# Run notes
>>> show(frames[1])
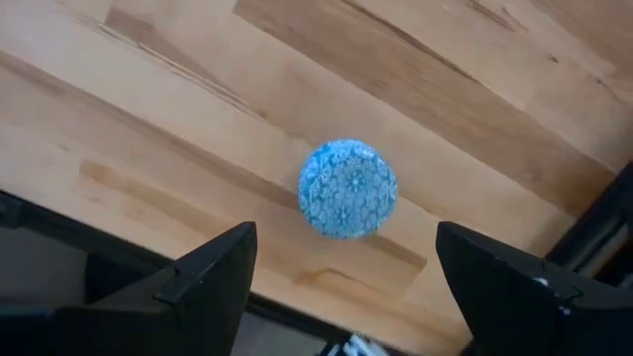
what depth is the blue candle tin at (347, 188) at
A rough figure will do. Around 20 centimetres.
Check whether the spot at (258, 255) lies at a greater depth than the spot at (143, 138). Yes.
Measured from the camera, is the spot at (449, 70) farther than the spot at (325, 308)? No.
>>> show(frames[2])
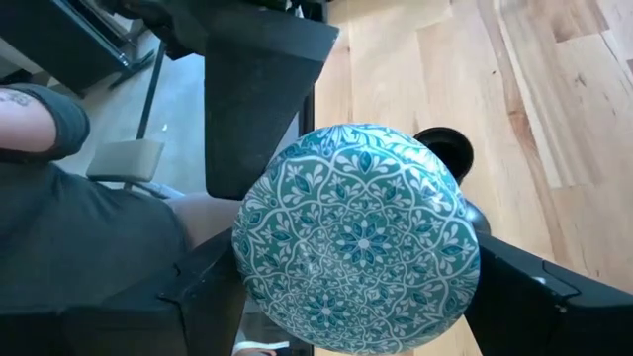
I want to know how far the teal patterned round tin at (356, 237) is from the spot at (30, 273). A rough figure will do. Around 50 centimetres.
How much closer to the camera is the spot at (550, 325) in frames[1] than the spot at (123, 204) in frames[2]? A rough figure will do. 49 centimetres.
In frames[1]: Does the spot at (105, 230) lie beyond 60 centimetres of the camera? No.
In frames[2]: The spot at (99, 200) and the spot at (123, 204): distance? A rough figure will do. Around 4 centimetres.
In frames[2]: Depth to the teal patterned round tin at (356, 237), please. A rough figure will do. Around 8 centimetres.
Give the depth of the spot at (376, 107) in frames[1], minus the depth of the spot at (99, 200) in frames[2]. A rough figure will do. -29 centimetres.
